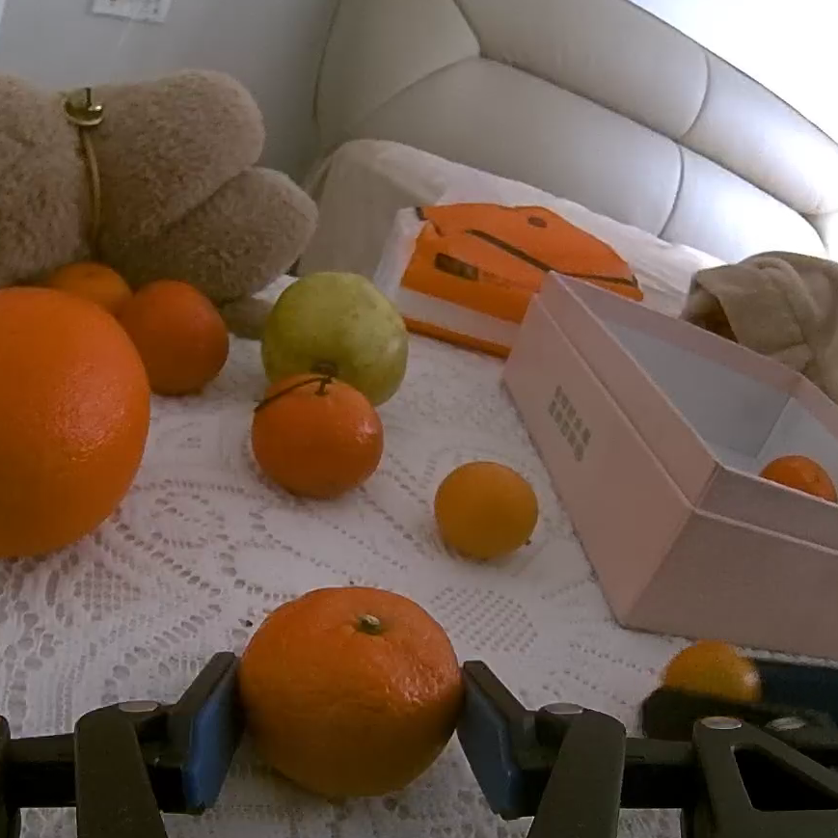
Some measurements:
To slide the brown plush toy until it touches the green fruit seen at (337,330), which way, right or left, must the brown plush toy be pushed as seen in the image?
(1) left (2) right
2
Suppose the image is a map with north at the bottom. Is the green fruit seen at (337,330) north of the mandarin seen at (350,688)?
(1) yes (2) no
2
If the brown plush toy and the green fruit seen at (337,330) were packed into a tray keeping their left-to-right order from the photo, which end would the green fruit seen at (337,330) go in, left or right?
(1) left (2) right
2
